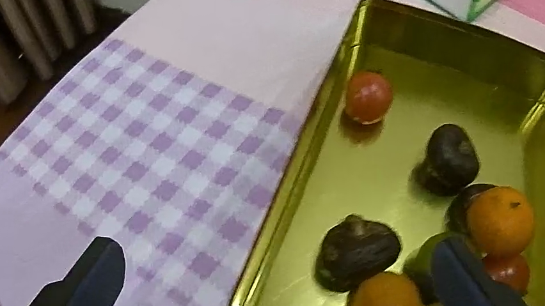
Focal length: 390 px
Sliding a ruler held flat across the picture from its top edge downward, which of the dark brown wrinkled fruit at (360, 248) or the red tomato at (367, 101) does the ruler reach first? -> the red tomato
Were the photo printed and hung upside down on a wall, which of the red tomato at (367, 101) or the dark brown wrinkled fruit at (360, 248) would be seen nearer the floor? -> the red tomato
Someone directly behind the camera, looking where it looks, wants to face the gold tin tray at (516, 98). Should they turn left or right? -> right
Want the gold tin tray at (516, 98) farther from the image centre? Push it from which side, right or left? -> left
